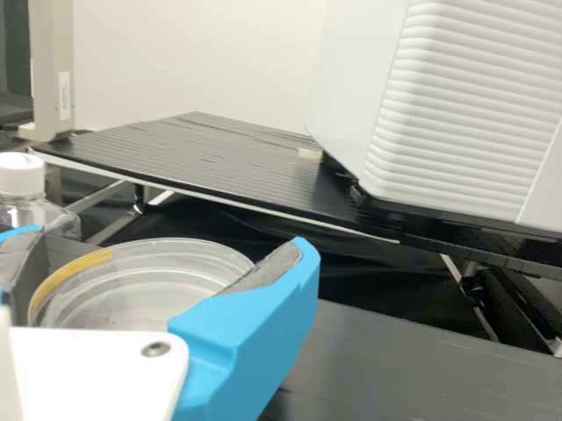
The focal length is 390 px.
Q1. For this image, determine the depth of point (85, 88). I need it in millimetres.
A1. 1083 millimetres.

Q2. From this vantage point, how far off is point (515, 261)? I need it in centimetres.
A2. I'd estimate 38.0 centimetres.

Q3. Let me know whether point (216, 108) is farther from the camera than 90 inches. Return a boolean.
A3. False

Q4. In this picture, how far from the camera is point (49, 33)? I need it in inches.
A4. Approximately 14.5 inches.

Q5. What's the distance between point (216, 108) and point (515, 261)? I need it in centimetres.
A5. approx 83.5 centimetres

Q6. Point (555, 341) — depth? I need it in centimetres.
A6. Its depth is about 41.3 centimetres.

